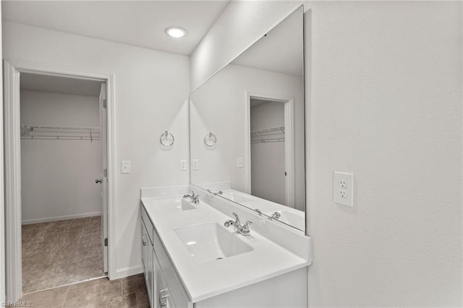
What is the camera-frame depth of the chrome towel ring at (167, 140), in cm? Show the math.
Opposite edges: (166, 130), (166, 148)
Physical span across the line of sight ≈ 19.0 cm
Span in the image = 148 - 130 = 18 px
Focal length ≈ 240 px
Distance = focal length · physical span / span in the image = 240 · 19.0 / 18 = 253.3 cm
